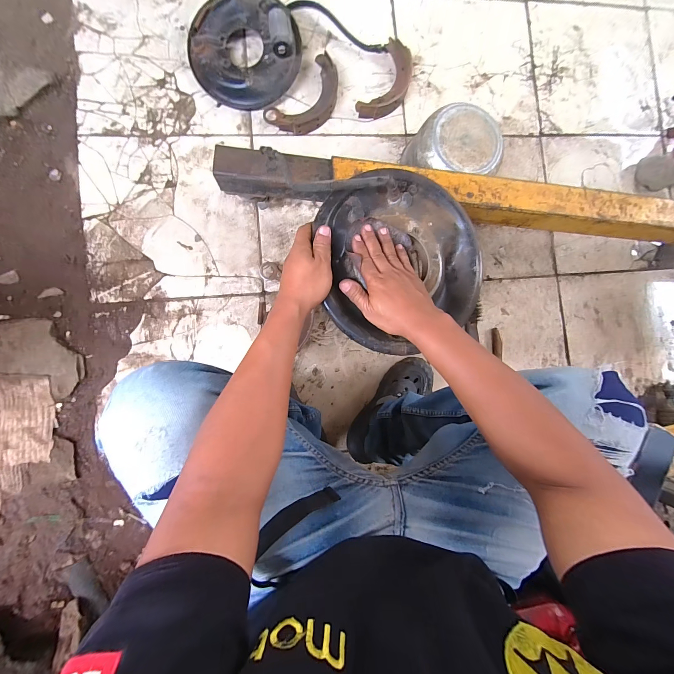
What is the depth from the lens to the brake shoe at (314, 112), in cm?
72.3
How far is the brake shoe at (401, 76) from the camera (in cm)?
75.1
